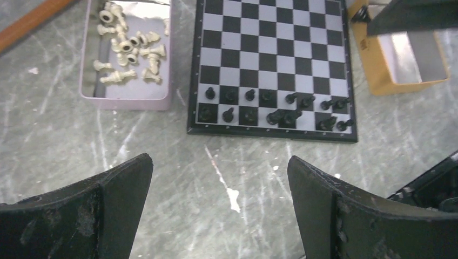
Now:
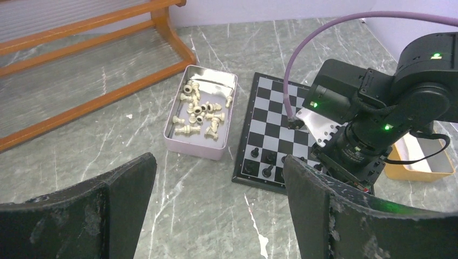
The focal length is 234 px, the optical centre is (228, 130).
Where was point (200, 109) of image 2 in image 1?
[129, 45]
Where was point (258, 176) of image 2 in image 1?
[218, 122]
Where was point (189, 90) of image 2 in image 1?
[109, 18]
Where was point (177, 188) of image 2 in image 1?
[121, 154]
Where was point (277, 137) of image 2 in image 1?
[238, 67]
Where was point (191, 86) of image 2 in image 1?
[110, 11]
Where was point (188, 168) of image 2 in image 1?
[130, 127]
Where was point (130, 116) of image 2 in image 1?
[34, 70]
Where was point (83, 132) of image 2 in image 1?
out of view
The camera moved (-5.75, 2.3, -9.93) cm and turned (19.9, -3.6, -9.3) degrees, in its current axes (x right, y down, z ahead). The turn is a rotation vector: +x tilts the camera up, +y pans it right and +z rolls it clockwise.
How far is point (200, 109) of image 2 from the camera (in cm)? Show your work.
Same point in image 1: (129, 45)
Lens distortion: small
Without the rotation = (129, 45) rotated by (-19.9, 3.6, 9.3) degrees = (159, 118)
Parallax in x = 159 - 200 = -41 px
Pixels from centre = 159 - 228 = -69 px
Depth = (focal length × move right - pixels from centre × move ahead) / parallax = (234 × (-5.75) - (-69) × (-9.93)) / (-41) = (-1345.5 - 685.17) / (-41) = -2030.67 / (-41) = 49.5 cm
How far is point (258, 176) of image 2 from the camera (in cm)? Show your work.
Same point in image 1: (218, 122)
Lens distortion: small
Without the rotation = (218, 122) rotated by (-19.9, 3.6, 9.3) degrees = (227, 205)
Parallax in x = 227 - 258 = -31 px
Pixels from centre = 227 - 228 = -1 px
Depth = (focal length × move right - pixels from centre × move ahead) / parallax = (234 × (-5.75) - (-1) × (-9.93)) / (-31) = (-1345.5 - 9.93) / (-31) = -1355.43 / (-31) = 43.7 cm
